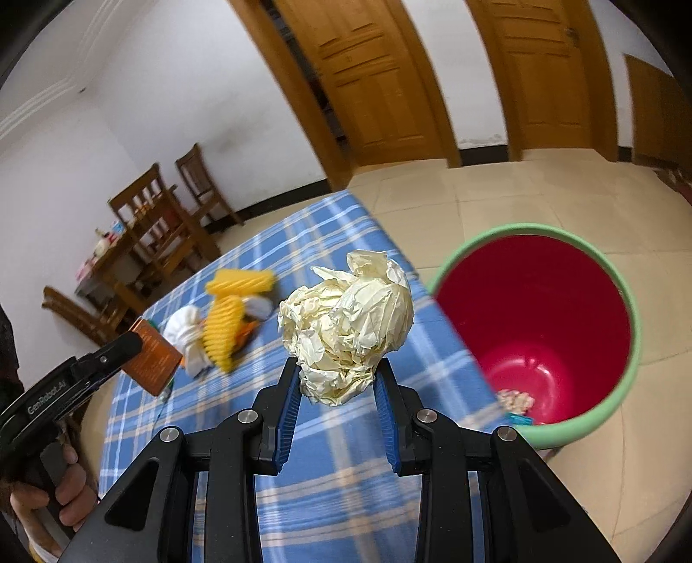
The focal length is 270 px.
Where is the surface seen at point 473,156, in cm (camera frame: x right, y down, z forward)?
(88.7, -92.8, 143.8)

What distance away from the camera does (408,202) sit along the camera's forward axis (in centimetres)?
145.0

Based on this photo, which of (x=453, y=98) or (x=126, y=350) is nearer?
(x=126, y=350)

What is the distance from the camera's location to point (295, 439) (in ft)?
0.62

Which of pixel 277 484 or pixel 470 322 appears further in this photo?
pixel 470 322

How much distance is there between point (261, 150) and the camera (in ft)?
6.01

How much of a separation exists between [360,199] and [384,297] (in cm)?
175.3

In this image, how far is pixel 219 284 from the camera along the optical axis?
284mm

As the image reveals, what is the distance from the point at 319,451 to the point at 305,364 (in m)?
0.11

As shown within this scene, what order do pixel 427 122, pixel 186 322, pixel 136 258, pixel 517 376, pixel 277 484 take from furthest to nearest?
pixel 136 258
pixel 427 122
pixel 517 376
pixel 186 322
pixel 277 484

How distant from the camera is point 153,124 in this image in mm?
1685

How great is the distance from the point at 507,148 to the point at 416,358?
5.995ft

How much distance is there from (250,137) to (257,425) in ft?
7.26

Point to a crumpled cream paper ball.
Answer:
[346,334]

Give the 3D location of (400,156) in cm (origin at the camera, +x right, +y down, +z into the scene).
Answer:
(48.1, -111.5, 188.2)

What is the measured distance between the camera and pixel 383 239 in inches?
12.66

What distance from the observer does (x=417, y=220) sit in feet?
4.26

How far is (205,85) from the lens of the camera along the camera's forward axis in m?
1.39
